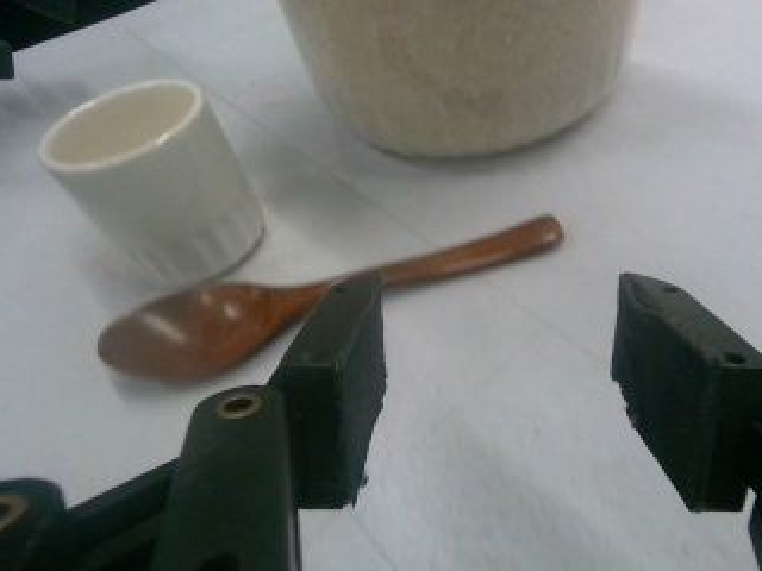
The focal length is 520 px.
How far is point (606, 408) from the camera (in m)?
0.167
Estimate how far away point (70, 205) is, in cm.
28.9
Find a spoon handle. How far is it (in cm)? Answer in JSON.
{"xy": [527, 239], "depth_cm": 21.4}
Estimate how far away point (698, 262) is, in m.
0.201
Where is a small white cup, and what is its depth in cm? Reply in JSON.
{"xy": [136, 153], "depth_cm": 18.1}
